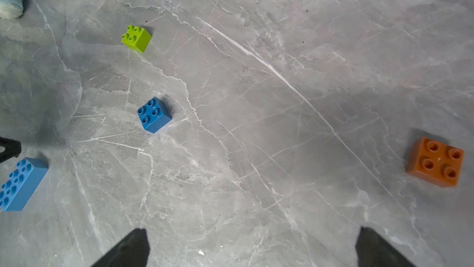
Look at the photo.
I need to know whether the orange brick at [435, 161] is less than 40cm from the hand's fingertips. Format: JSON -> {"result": true}
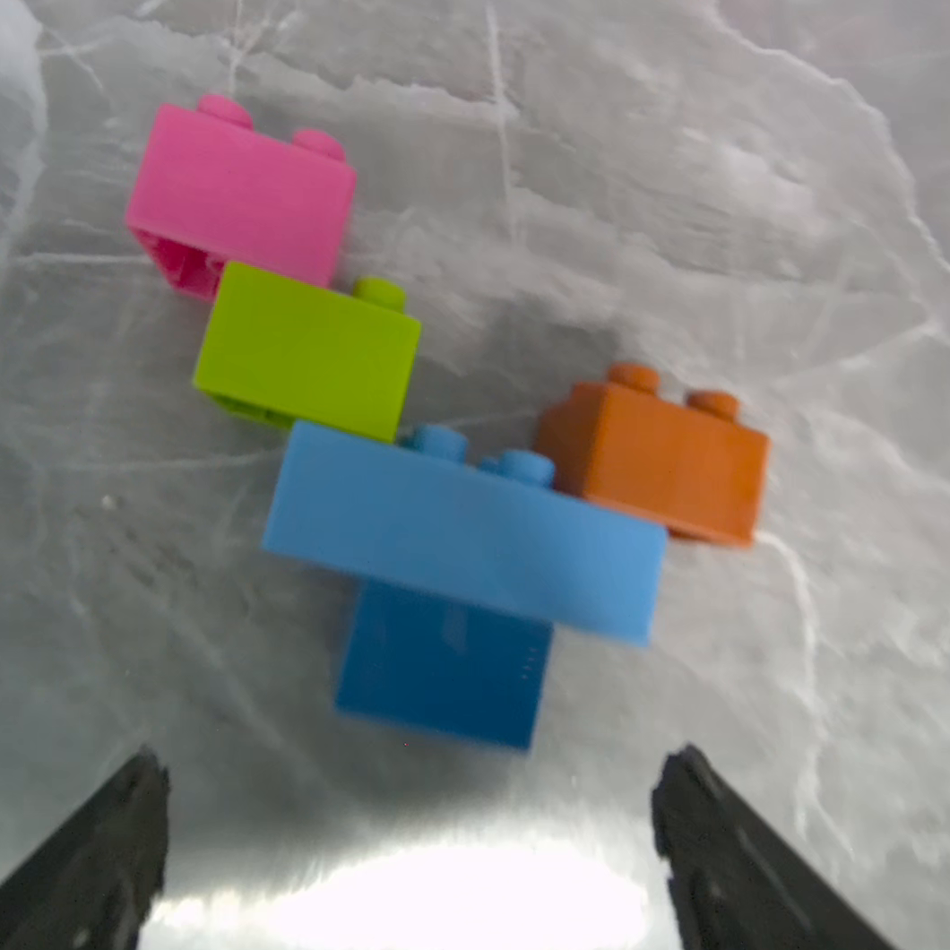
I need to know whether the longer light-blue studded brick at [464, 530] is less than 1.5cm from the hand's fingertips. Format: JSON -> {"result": false}
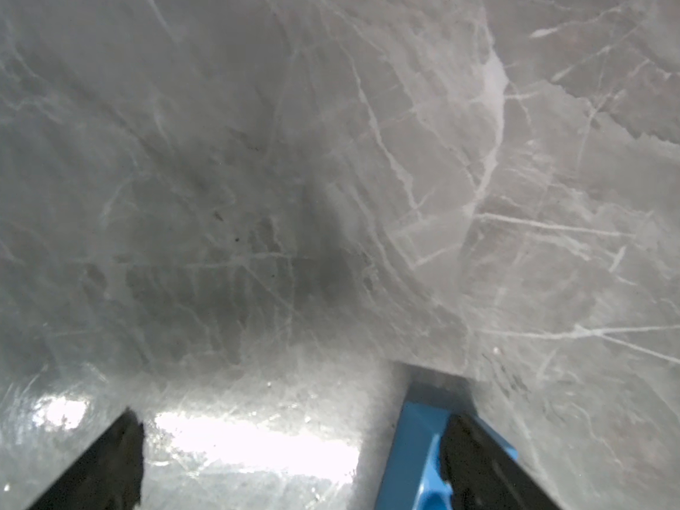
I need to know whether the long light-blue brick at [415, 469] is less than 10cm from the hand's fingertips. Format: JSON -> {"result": true}
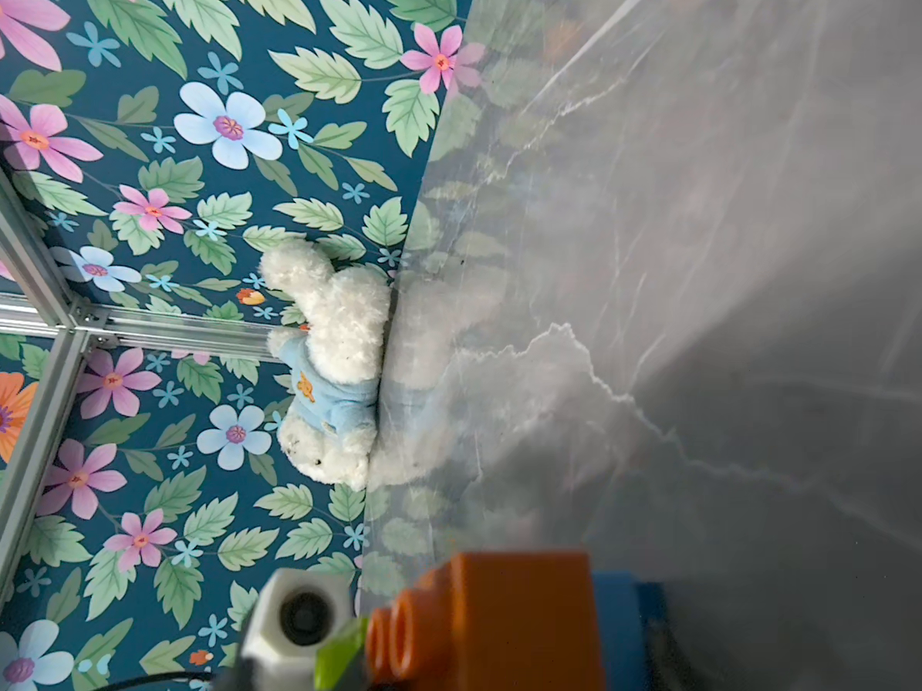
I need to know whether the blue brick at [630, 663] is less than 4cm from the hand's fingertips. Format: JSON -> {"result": true}
